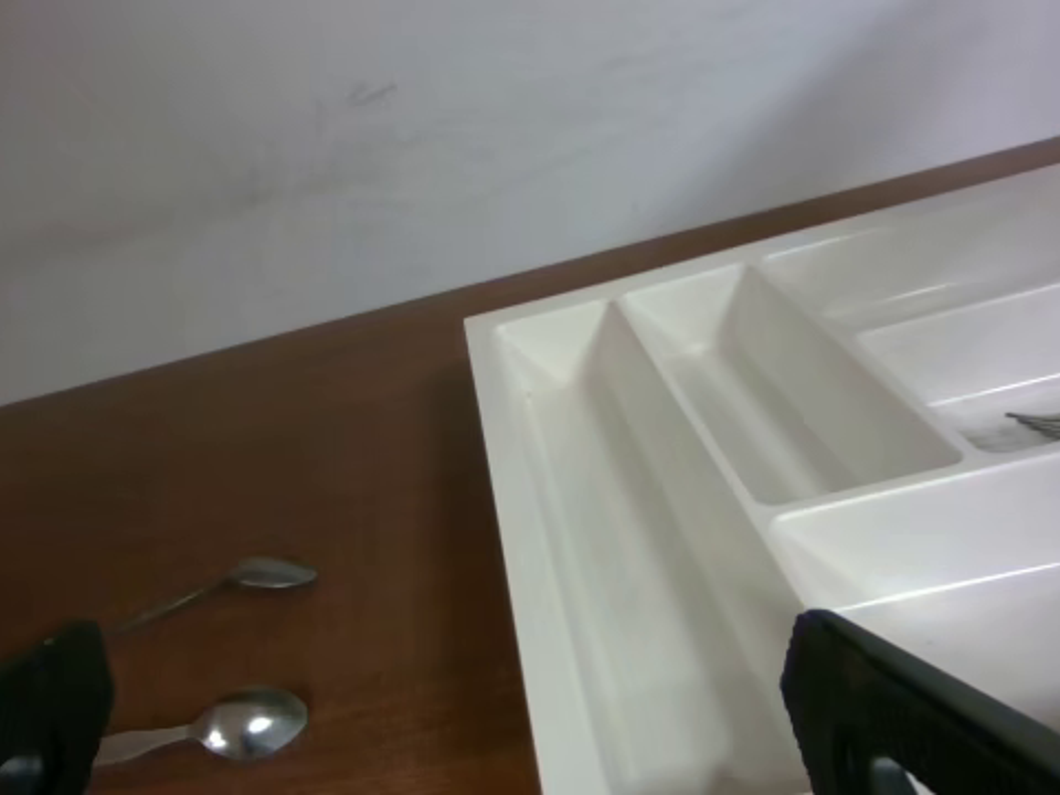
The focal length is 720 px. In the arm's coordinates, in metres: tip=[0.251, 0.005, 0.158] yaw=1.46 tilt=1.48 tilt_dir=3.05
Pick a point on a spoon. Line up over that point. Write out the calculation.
Spoon: pixel (252, 725)
Where the gripper would land: below the picture
Error right in the picture ≈ -0.120 m
Error up in the picture ≈ 0.108 m
Picture right, in the arm's axes = (cos(yaw), sin(yaw)) = (cos(1.46), sin(1.46)) = (0.111, 0.994)
Picture up, in the arm's axes = (-sin(yaw), cos(yaw)) = (-0.994, 0.111)
Move = error right · picture right + error up · picture up = -0.120 · (0.111, 0.994) + 0.108 · (-0.994, 0.111) = (-0.121, -0.107) m
New position = tip + move = (0.251, 0.005) + (-0.121, -0.107) = (0.130, -0.102) m
Distance to move = √((-0.121)² + (-0.107)²) = 0.162 m
Lined up already (within 0.02 m)? 0.162 ≥ 0.02, so no
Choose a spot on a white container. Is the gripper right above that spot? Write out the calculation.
White container: pixel (762, 456)
Where the gripper would land: below the picture
Error right in the picture ≈ 0.118 m
Error up in the picture ≈ 0.227 m
Picture right, in the arm's axes = (cos(yaw), sin(yaw)) = (cos(1.46), sin(1.46)) = (0.111, 0.994)
Picture up, in the arm's axes = (-sin(yaw), cos(yaw)) = (-0.994, 0.111)
Move = error right · picture right + error up · picture up = 0.118 · (0.111, 0.994) + 0.227 · (-0.994, 0.111) = (-0.213, 0.142) m
New position = tip + move = (0.251, 0.005) + (-0.213, 0.142) = (0.038, 0.147) m
Distance to move = √((-0.213)² + 0.142²) = 0.256 m
Lined up (within 0.02 m)? 0.256 ≥ 0.02, so no
